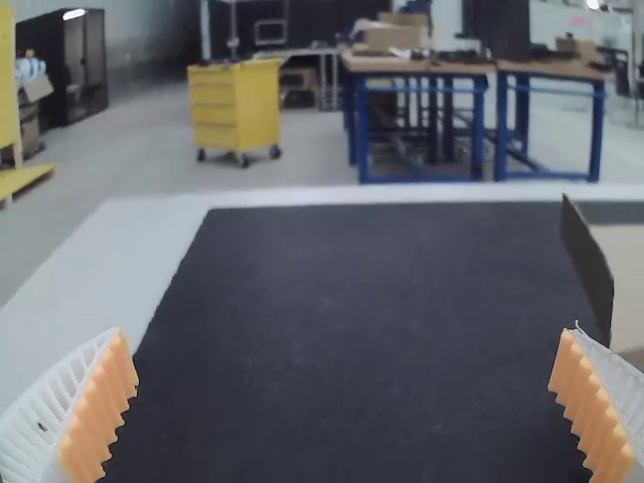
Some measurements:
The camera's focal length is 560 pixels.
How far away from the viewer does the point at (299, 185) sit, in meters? About 3.963 meters from the camera.
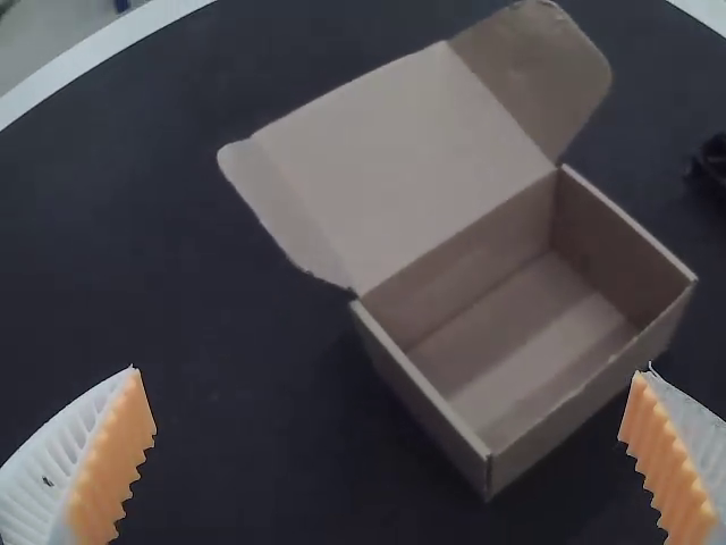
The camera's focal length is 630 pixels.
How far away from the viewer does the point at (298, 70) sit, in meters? About 0.670 meters from the camera.
